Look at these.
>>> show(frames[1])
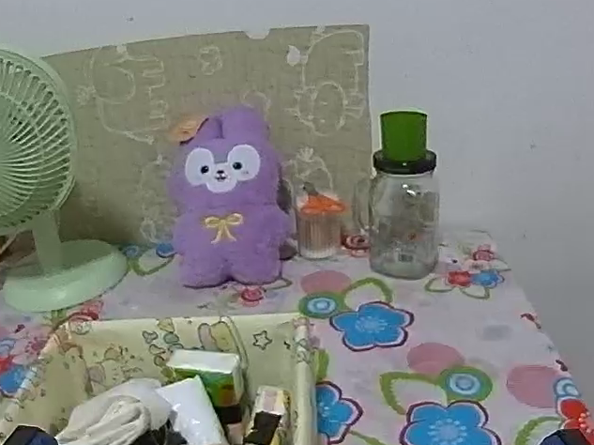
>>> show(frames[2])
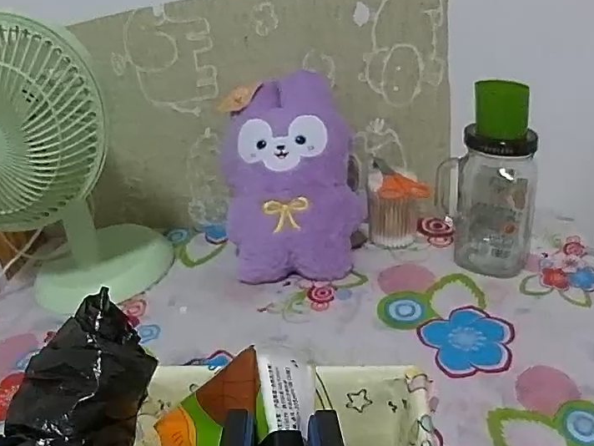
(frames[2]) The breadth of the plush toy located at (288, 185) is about 12 centimeters.
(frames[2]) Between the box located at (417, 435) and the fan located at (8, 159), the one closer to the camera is the box.
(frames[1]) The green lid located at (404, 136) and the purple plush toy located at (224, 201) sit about 22 centimeters from each other.
